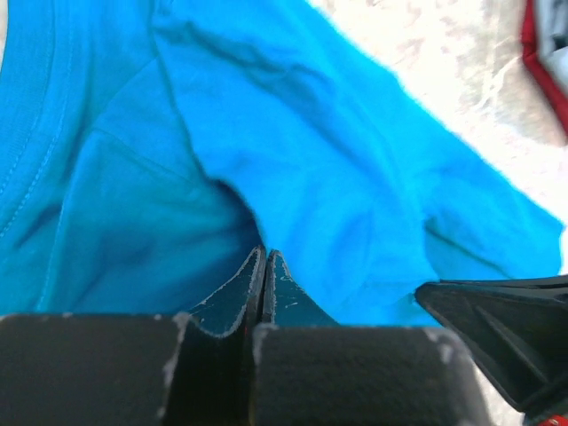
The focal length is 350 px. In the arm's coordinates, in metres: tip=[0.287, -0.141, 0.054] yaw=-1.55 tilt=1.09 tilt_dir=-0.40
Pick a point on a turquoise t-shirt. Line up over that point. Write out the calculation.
Turquoise t-shirt: at (140, 104)
Going straight down, the gripper lands at: (233, 253)
Offset right in the picture ≈ -0.048 m
Offset up in the picture ≈ 0.065 m
Picture right, in the arm's axes = (cos(yaw), sin(yaw)) = (cos(-1.55), sin(-1.55)) = (0.021, -1.000)
Picture up, in the arm's axes = (-sin(yaw), cos(yaw)) = (1.000, 0.021)
Move = offset right × picture right + offset up × picture up = -0.048 × (0.021, -1.000) + 0.065 × (1.000, 0.021) = (0.064, 0.049) m
Goal = tip + move = (0.287, -0.141) + (0.064, 0.049) = (0.351, -0.092) m
Length of the move = √(0.064² + 0.049²) = 0.081 m
Already lined up (within 0.02 m)? 0.081 ≥ 0.02, so no
